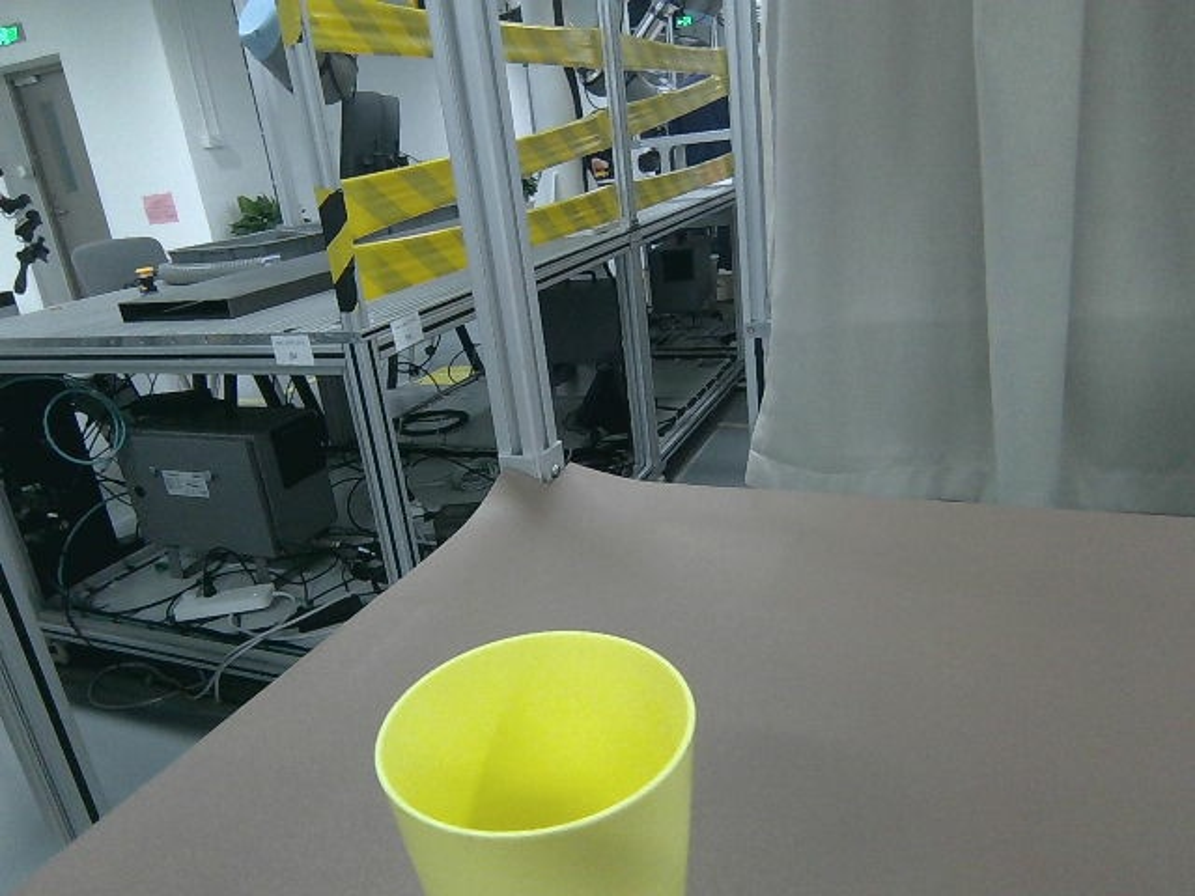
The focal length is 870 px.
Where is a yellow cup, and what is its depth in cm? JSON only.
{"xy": [533, 760], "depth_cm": 25.5}
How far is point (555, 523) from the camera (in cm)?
53.2
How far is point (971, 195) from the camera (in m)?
0.984
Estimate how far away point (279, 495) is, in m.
2.009
